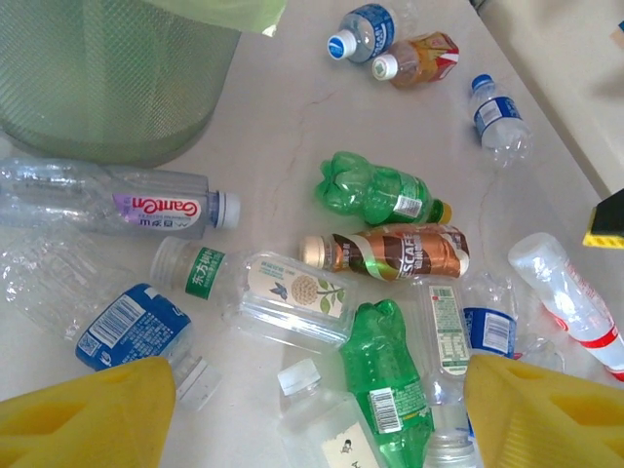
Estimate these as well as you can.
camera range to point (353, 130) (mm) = 474
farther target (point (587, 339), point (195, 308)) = point (587, 339)
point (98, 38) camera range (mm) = 211
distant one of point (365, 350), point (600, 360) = point (600, 360)
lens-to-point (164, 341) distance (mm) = 245
